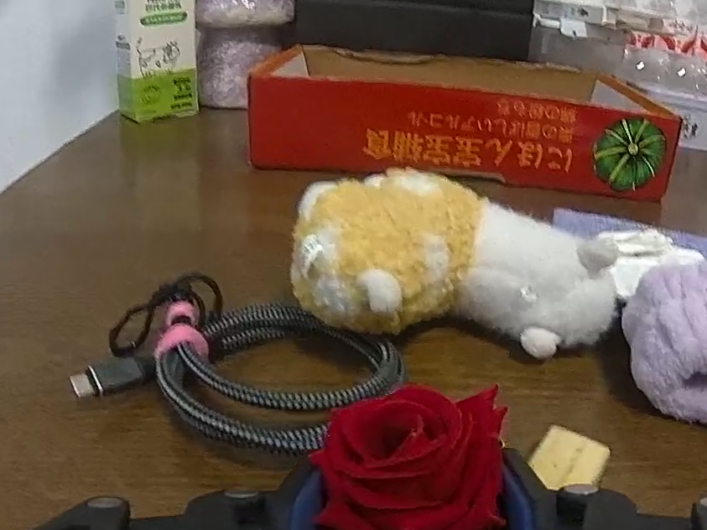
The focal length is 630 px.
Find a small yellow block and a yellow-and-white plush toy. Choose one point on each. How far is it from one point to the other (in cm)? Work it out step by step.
Small yellow block: at (567, 456), depth ≈ 18.5 cm
Yellow-and-white plush toy: at (395, 252), depth ≈ 21.0 cm
Gap across the image ≈ 8.3 cm
Depth gap = 21.0 − 18.5 = 2.5 cm
Distance = √(gap across the image² + depth gap²) = √(8.3² + 2.5²) = 8.7 cm
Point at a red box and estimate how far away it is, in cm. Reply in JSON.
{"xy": [553, 127], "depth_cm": 43.0}
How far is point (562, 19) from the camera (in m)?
0.62
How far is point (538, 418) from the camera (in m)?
0.22
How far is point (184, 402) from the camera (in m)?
0.18
